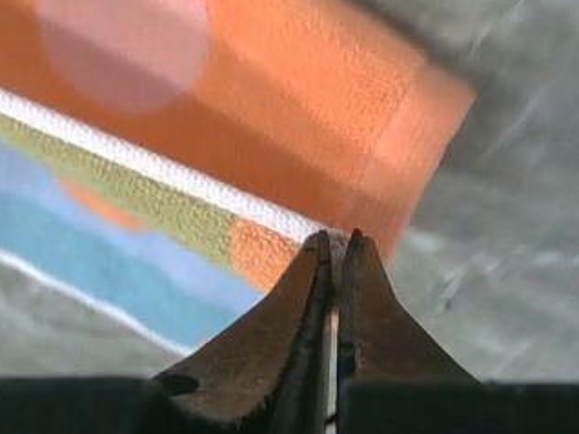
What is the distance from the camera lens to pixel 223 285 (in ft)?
0.773

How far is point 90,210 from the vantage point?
235 mm

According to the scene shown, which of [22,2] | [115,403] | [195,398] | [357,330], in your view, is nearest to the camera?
[115,403]

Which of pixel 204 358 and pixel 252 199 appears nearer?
pixel 204 358

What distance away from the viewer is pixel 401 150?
6.57 inches

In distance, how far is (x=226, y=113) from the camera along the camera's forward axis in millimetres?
180

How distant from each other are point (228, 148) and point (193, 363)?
3.98 inches

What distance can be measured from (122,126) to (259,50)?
4.2 cm

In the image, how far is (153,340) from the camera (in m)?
0.269

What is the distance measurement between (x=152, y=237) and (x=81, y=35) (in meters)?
0.072

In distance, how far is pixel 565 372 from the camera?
0.226 metres

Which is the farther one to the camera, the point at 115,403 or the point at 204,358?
the point at 204,358

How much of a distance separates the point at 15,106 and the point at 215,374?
124 millimetres

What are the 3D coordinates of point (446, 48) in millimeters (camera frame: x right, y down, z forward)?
(39, -41, 171)

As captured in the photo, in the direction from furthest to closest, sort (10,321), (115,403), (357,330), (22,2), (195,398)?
(10,321)
(22,2)
(357,330)
(195,398)
(115,403)

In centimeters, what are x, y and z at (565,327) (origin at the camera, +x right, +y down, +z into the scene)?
(8.4, 3.4, 21.4)

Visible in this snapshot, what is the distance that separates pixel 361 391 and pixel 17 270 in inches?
10.07

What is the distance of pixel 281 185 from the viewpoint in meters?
0.178

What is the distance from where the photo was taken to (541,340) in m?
0.220

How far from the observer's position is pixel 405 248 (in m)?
0.213

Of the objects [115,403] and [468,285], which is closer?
[115,403]

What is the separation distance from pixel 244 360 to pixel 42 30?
5.20 inches

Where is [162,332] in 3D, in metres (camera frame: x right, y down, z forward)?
(-0.044, 0.040, 0.263)
